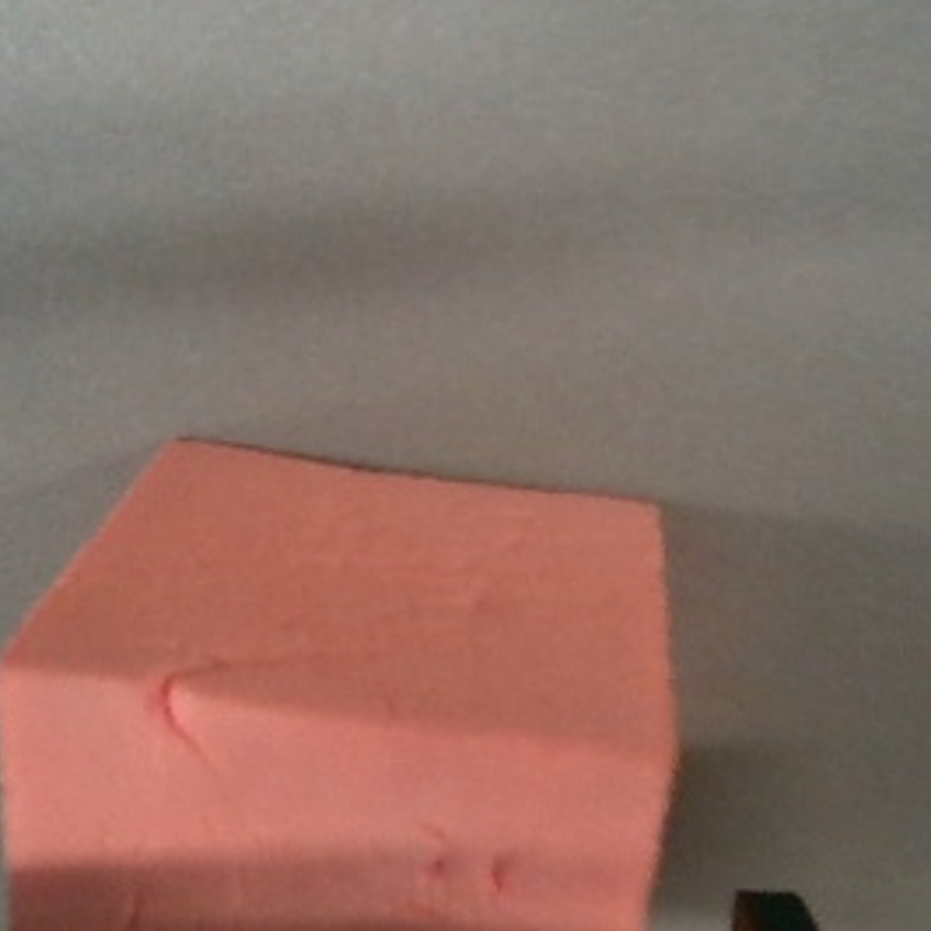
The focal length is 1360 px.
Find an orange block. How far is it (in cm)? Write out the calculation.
Position in the image: (337, 722)
Edges: (1, 774), (650, 884)
Span in pixels = √((650 − 1)² + (884 − 774)²) = 658 px
Actual span ≈ 5.8 cm
Depth = focal length × actual span ÷ span in pixels = 1360 × 5.8 ÷ 658 = 12.0 cm
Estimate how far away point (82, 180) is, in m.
0.16
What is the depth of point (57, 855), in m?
0.12
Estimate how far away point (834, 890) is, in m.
0.18
